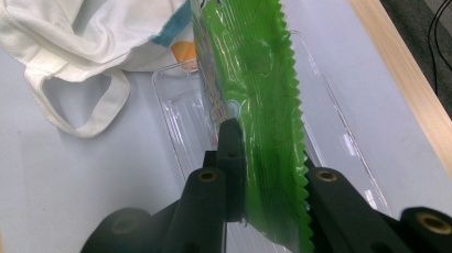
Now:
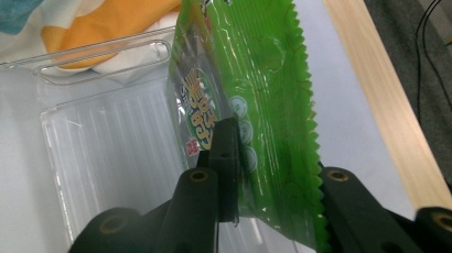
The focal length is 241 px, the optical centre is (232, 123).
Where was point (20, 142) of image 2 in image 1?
[155, 122]
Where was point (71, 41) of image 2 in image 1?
[188, 51]
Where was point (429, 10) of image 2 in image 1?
[439, 13]
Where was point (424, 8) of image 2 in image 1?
[434, 11]
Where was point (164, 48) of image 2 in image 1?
hidden
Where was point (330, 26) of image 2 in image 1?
[362, 31]
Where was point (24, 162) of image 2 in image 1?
[159, 136]
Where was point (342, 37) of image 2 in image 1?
[371, 39]
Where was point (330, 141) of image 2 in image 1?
[371, 115]
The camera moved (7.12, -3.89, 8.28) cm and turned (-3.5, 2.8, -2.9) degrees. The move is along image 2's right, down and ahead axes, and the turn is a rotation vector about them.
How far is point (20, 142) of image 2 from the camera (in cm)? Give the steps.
Match in image 1: (155, 122)
Lens distortion: small
With the camera's turn undone = (155, 122) rotated by (3.5, -2.8, 2.9) degrees = (142, 103)
Disparity in x = 142 - 20 = 122 px
Pixels from centre = 142 - 232 = -90 px
Depth = (focal length * move right - pixels from centre * move ahead) / disparity = (241 * 7.12 - (-90) * 8.28) / 122 = (1715.92 - (-745.2)) / 122 = 2461.12 / 122 = 20.2 cm
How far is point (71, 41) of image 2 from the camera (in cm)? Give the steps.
Match in image 1: (188, 51)
Lens distortion: small
With the camera's turn undone = (188, 51) rotated by (3.5, -2.8, 2.9) degrees = (179, 31)
Disparity in x = 179 - 71 = 108 px
Pixels from centre = 179 - 232 = -53 px
Depth = (focal length * move right - pixels from centre * move ahead) / disparity = (241 * 7.12 - (-53) * 8.28) / 108 = (1715.92 - (-438.84)) / 108 = 2154.76 / 108 = 20.0 cm
